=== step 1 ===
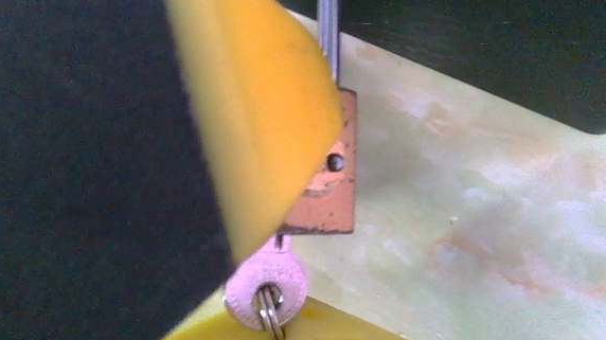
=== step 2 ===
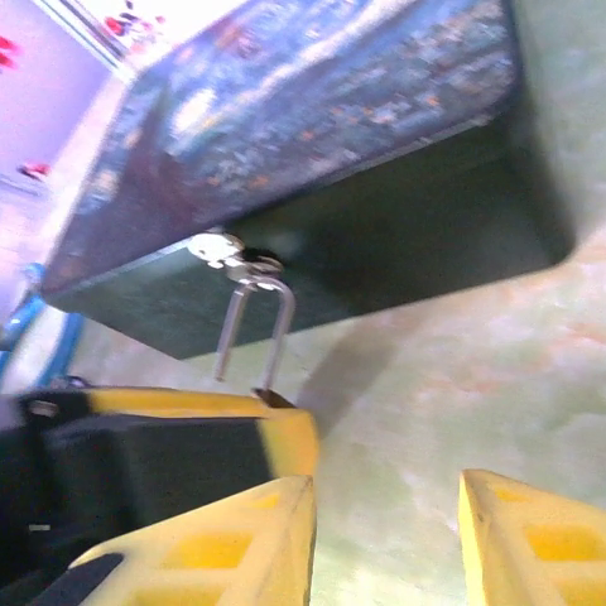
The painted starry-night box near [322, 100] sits 14.6 cm from the gripper's fingertips.
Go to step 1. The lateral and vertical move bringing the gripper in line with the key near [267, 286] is 0.2 cm left and 1.9 cm up.
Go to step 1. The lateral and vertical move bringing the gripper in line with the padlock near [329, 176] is 0.8 cm right and 3.9 cm up.
